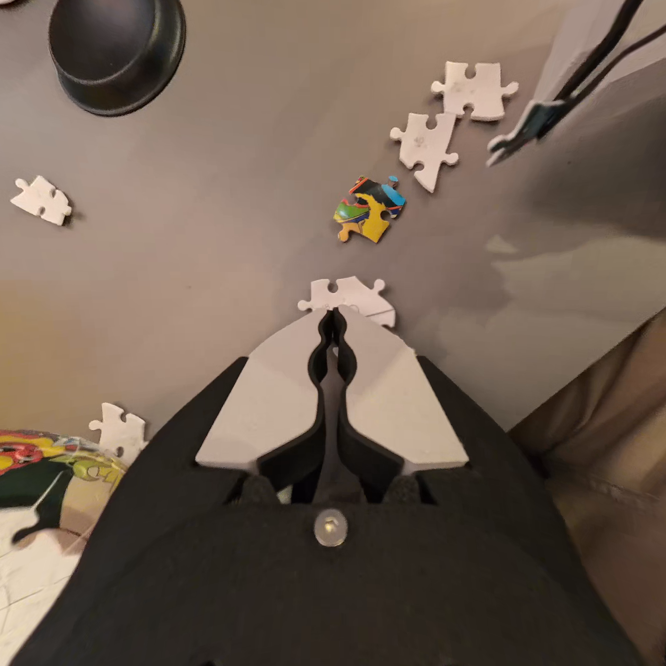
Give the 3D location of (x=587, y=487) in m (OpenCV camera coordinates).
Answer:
(0.137, 0.083, 0.151)

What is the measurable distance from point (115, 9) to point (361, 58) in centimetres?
14.7

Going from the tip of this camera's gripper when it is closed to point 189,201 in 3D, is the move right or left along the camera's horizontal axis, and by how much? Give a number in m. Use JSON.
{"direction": "left", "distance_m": 0.084}

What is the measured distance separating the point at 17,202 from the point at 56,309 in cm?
7.4

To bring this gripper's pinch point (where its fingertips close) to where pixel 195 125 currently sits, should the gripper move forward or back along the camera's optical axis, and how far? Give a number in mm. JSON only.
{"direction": "forward", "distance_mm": 23}

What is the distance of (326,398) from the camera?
0.146 meters

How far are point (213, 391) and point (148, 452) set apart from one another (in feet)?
0.069

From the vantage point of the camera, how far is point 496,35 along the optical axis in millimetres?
141

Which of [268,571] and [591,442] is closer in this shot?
[268,571]

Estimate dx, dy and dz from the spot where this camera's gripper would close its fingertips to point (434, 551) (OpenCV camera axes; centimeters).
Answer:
(1.6, 4.6, -9.7)

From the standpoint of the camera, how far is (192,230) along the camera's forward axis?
0.163 metres

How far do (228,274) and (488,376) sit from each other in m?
0.147

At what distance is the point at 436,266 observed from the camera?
14.1cm

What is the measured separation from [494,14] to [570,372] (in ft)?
0.598

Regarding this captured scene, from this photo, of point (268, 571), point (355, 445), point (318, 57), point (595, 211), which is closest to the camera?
point (268, 571)

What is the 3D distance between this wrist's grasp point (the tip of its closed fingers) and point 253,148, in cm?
10.7

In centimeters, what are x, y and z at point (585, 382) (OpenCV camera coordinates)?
(14.8, 2.9, 16.4)

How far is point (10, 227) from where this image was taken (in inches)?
7.19

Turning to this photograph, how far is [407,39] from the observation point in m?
0.148

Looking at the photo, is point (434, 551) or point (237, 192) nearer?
point (434, 551)

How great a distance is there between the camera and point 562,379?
130 millimetres

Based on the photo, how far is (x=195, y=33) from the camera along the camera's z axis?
16.8 cm

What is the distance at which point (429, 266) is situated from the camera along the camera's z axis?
0.142 meters

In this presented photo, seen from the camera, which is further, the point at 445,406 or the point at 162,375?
the point at 162,375

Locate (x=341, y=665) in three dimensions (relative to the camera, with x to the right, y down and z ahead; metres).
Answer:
(0.001, 0.043, 0.036)

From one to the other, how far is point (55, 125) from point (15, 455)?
0.683 feet

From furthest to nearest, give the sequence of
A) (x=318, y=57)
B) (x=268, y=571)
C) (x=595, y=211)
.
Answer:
(x=318, y=57) → (x=595, y=211) → (x=268, y=571)
